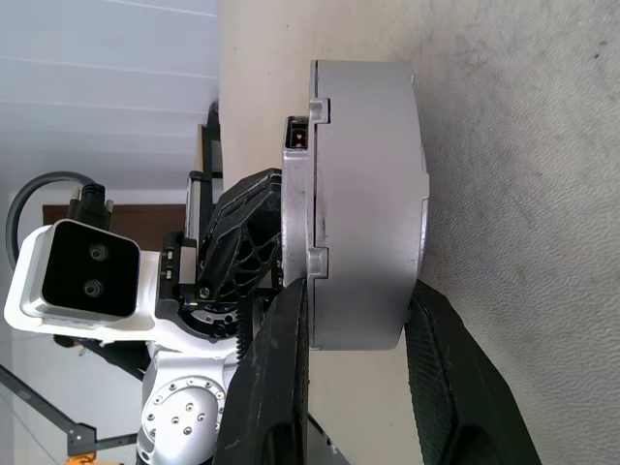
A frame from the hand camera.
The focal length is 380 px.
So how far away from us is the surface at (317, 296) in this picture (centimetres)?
8.6 centimetres
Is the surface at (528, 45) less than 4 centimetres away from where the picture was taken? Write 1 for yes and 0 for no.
0
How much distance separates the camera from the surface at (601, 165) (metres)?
0.085 metres
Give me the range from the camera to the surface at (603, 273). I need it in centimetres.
8.7 centimetres
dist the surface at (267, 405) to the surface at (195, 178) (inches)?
6.9 inches
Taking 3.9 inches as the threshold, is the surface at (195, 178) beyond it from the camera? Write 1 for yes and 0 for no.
1
